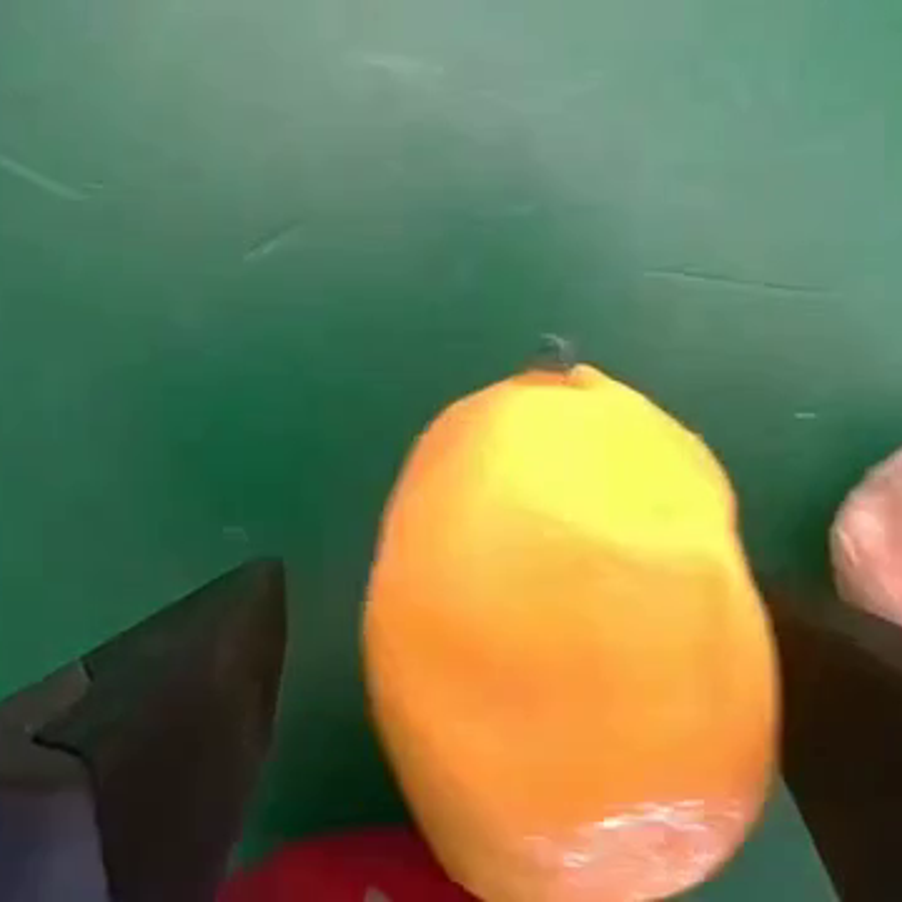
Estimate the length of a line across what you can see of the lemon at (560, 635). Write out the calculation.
Physical size ≈ 4.4 cm
Edge pixels: (363, 647), (768, 623)
Size in the image = √((768 - 363)² + (647 - 623)²) = 406 px
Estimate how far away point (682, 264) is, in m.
0.113
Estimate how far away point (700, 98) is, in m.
0.108
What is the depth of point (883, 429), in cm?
11.7
